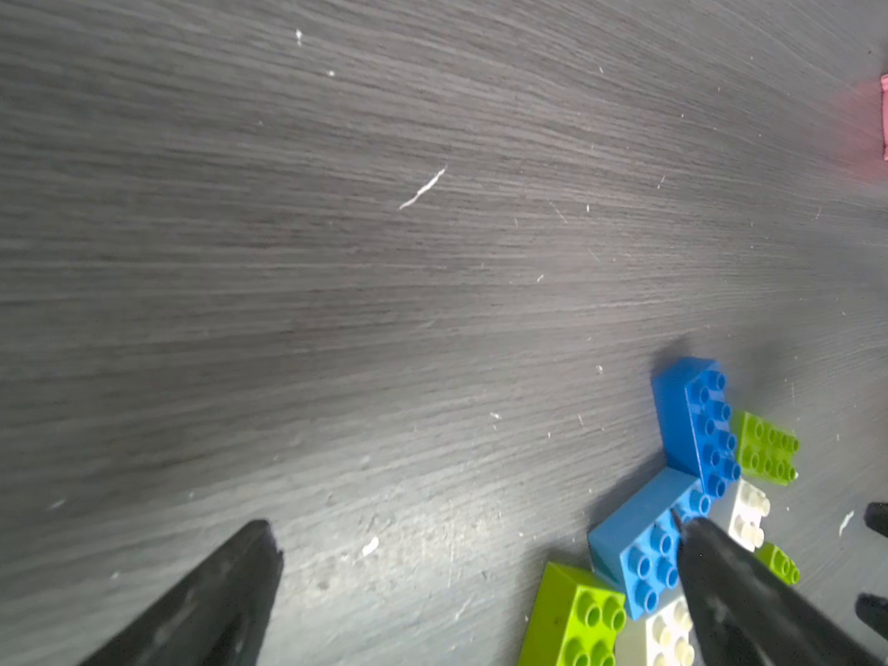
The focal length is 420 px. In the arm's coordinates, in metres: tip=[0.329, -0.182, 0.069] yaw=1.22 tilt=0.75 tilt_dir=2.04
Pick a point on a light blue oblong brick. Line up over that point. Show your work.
Light blue oblong brick: pixel (644, 545)
Going straight down, the gripper lands at: (386, 477)
Gap right in the picture ≈ 0.110 m
Gap up in the picture ≈ -0.042 m
Picture right, in the arm's axes = (cos(yaw), sin(yaw)) = (cos(1.22), sin(1.22)) = (0.344, 0.939)
Picture up, in the arm's axes = (-sin(yaw), cos(yaw)) = (-0.939, 0.344)
Move = gap right × picture right + gap up × picture up = 0.110 × (0.344, 0.939) + (-0.042) × (-0.939, 0.344) = (0.077, 0.089) m
New position = tip + move = (0.329, -0.182) + (0.077, 0.089) = (0.406, -0.093) m
Length of the move = √(0.077² + 0.089²) = 0.118 m
Lined up already (within 0.02 m)? 0.118 ≥ 0.02, so no
